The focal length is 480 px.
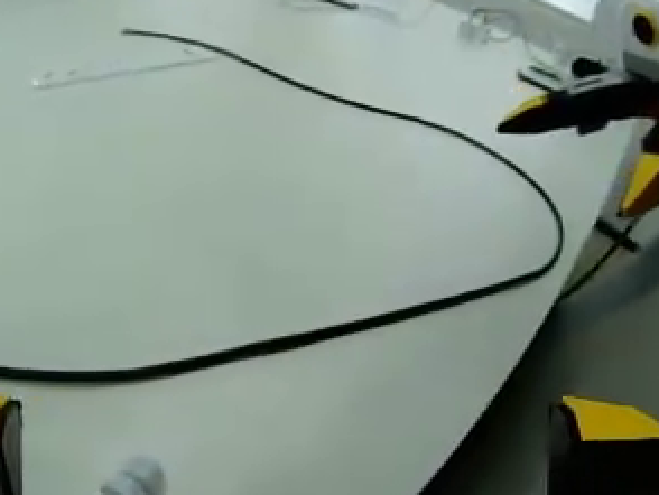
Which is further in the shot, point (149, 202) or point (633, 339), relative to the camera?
point (149, 202)

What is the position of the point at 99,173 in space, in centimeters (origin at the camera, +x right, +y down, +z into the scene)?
(-20.9, -6.5, 39.3)

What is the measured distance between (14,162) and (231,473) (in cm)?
34.4

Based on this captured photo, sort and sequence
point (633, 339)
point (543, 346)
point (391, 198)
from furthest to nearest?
point (391, 198) → point (543, 346) → point (633, 339)

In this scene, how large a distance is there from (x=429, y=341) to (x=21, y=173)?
37.7 cm

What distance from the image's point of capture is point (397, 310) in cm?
36.3

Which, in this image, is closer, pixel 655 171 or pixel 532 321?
pixel 655 171

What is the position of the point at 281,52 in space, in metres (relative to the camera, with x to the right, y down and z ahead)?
(-0.081, -0.340, 0.776)

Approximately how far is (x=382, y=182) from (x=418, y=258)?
0.399 feet

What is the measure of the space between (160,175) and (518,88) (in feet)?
3.04

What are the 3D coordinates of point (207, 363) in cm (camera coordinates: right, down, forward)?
(-7.4, 7.3, 28.1)

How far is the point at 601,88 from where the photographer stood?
0.997ft

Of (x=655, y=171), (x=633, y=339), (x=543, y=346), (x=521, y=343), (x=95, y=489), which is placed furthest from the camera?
(x=543, y=346)

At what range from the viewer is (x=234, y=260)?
35.7 cm

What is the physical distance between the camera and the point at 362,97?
69.5 centimetres

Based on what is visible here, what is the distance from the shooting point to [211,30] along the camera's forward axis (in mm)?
799

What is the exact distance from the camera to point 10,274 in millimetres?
279

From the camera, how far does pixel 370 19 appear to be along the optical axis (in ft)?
4.00

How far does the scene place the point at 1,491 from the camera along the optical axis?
6.3cm

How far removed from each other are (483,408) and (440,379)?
3.8 centimetres

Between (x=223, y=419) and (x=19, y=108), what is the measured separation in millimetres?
428

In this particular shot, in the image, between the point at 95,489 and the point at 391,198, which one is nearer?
the point at 95,489

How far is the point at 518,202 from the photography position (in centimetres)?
55.7
